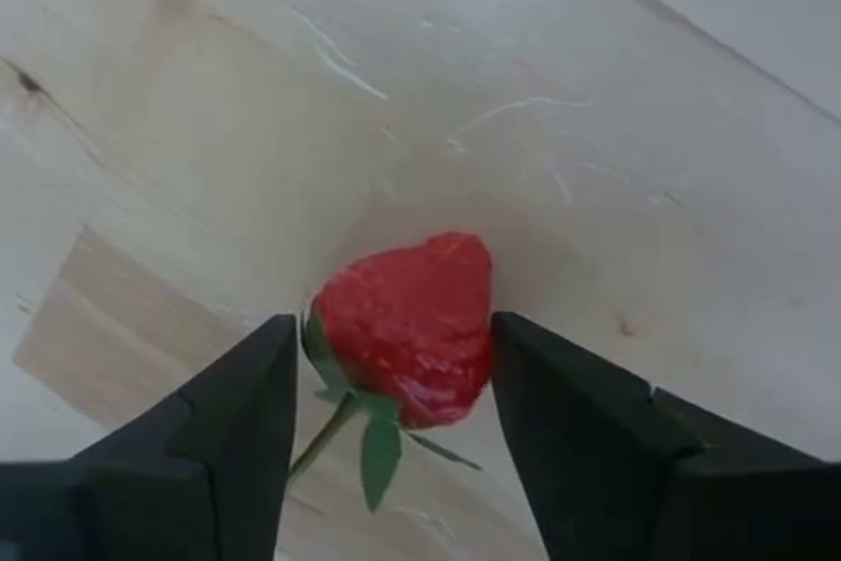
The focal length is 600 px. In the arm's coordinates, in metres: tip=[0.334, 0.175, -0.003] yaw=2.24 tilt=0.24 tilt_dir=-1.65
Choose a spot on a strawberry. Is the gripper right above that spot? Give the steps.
Strawberry: at (399, 333)
Spot straight below the gripper: (395, 333)
Offset right in the image ≈ 0.002 m
Offset up in the image ≈ 0.006 m
Image right, in the arm's axes = (cos(yaw), sin(yaw)) = (cos(2.24), sin(2.24)) = (-0.620, 0.784)
Image up, in the arm's axes = (-sin(yaw), cos(yaw)) = (-0.784, -0.620)
Move = offset right × image right + offset up × image up = 0.002 × (-0.620, 0.784) + 0.006 × (-0.784, -0.620) = (-0.006, -0.002) m
New position = tip + move = (0.334, 0.175) + (-0.006, -0.002) = (0.328, 0.173) m
Distance to move = √((-0.006)² + (-0.002)²) = 0.006 m
Lined up (within 0.02 m)? 0.006 < 0.02, so yes
